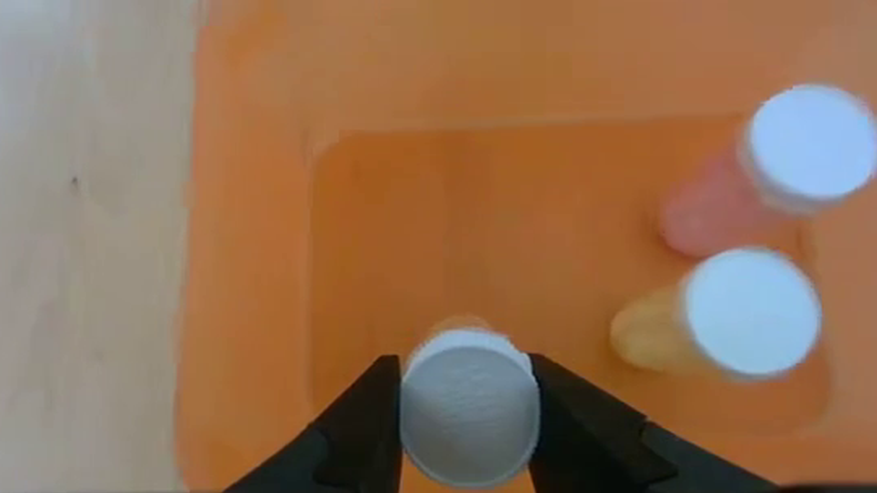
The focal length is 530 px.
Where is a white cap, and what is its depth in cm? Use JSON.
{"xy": [469, 407], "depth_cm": 8.8}
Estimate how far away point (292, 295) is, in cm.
17.7
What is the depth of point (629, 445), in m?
0.067
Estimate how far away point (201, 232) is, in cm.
18.4
